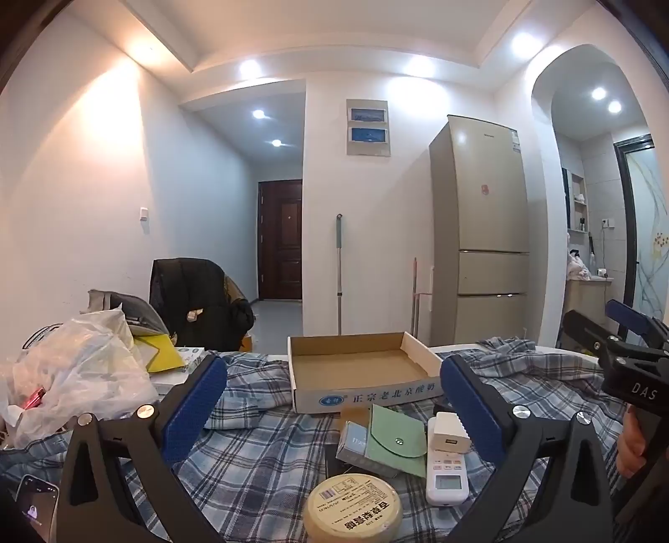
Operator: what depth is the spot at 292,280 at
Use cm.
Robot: Somewhere near 444.6 cm.
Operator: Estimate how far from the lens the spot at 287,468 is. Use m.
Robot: It's about 0.207 m away.
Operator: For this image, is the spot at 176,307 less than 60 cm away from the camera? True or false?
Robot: false
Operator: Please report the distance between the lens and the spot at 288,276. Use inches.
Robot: It's about 175.0 in away.
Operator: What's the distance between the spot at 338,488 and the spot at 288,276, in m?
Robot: The distance is about 4.379 m.
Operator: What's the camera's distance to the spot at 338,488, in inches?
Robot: Looks like 5.7 in.
